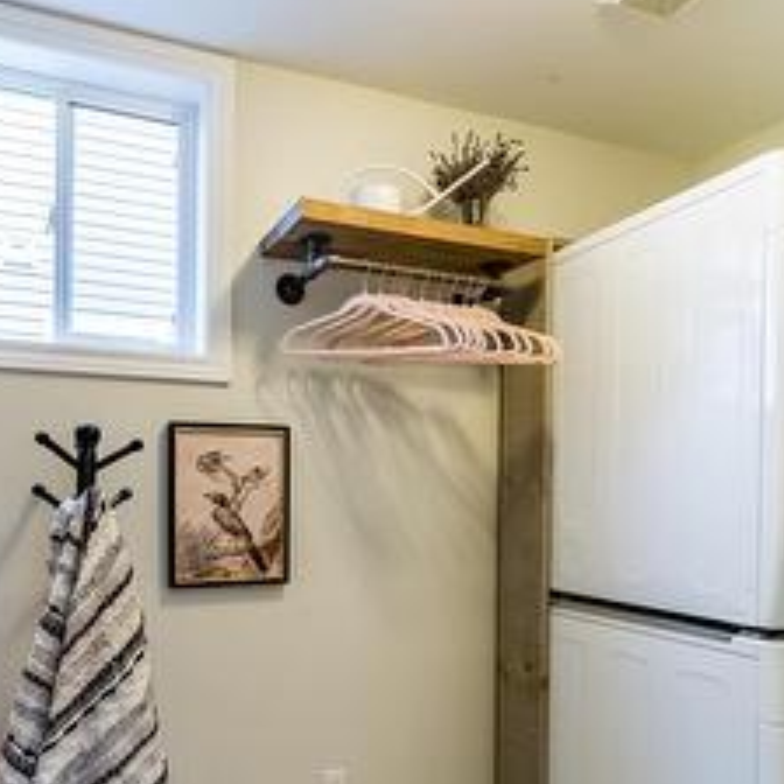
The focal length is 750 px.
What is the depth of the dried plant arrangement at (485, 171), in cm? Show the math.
Opposite edges: (430, 169), (528, 169)
Actual span ≈ 28.0 cm
Apparent span = 528 − 430 = 98 px
Depth = focal length × actual span ÷ apparent span = 750 × 28.0 ÷ 98 = 214.3 cm
